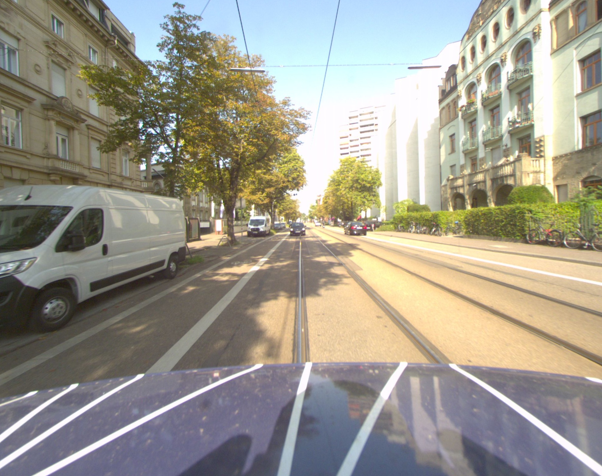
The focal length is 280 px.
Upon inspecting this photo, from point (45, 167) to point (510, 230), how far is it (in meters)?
26.4

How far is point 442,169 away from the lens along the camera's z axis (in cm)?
3265

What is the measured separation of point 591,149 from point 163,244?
2267 cm

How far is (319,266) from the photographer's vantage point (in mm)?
10143

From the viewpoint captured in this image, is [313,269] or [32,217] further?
[313,269]

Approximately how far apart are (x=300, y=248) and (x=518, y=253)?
1058 cm

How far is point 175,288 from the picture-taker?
7997 millimetres

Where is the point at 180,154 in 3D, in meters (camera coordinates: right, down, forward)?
(-4.47, -3.14, 10.48)

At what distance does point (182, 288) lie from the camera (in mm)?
8018

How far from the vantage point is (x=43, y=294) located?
4407 mm

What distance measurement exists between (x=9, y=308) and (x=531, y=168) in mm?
24833

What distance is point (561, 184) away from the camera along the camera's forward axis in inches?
690

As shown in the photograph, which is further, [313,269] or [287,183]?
[287,183]

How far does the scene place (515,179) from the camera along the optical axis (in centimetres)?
1888

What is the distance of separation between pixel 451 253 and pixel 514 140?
14966 millimetres

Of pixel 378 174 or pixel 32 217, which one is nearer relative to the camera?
pixel 32 217

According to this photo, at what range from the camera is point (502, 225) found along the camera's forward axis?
15.0 m

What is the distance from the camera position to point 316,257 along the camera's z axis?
490 inches

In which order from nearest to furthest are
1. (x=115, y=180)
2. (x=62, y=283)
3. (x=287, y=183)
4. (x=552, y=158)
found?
(x=62, y=283)
(x=552, y=158)
(x=115, y=180)
(x=287, y=183)

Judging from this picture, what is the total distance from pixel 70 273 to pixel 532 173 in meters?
24.1

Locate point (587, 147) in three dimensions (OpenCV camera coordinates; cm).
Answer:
(1777, -560, 1647)

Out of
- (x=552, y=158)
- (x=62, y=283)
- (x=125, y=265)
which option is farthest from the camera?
(x=552, y=158)

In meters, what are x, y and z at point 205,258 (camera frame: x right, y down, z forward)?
(-4.77, 0.99, 14.36)
